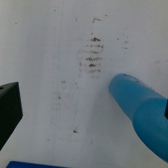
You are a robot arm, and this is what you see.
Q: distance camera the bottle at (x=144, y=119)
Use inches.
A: 5.4 inches.
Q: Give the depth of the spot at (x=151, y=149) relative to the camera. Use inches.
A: 5.4 inches.
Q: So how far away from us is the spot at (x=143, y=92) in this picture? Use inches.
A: 6.7 inches.
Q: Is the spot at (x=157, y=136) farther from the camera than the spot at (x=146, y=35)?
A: Nope.
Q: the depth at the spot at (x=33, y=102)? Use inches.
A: 11.3 inches.
